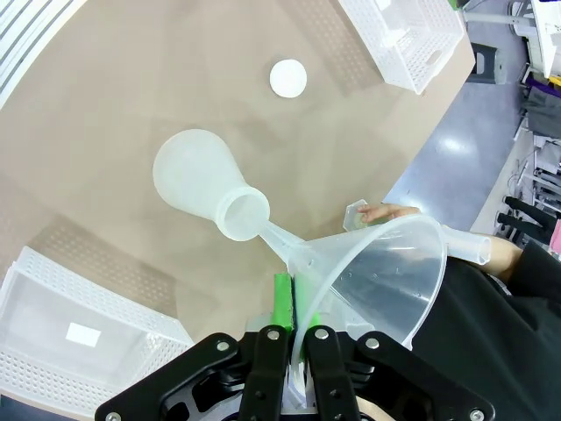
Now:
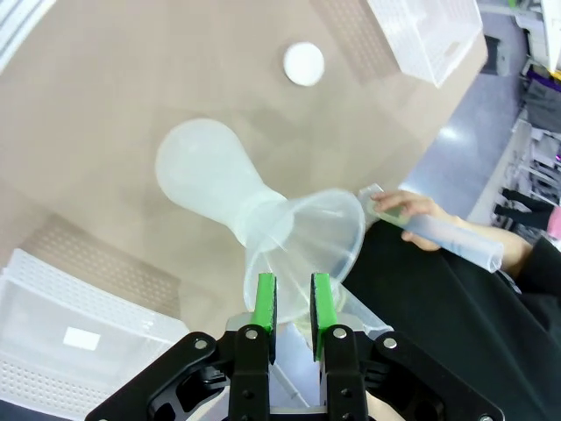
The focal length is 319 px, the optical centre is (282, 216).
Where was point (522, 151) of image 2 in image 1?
[525, 159]
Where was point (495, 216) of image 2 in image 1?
[499, 224]
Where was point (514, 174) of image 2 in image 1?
[518, 183]
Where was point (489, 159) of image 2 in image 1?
[491, 168]
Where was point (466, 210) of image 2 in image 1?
[469, 221]
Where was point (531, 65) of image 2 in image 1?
[530, 72]
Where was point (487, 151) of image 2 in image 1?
[489, 160]
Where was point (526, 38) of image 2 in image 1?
[525, 46]
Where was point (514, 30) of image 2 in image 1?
[513, 38]
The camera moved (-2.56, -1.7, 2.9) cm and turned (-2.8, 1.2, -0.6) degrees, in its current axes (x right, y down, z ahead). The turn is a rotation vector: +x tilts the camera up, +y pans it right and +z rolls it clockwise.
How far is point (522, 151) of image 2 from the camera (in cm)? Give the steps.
Match in image 1: (525, 159)
Lens distortion: too large to triangulate
Depth ≈ 351.5 cm
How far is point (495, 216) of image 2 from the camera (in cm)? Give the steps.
Match in image 1: (499, 224)
Lens distortion: too large to triangulate
Depth ≈ 371.5 cm
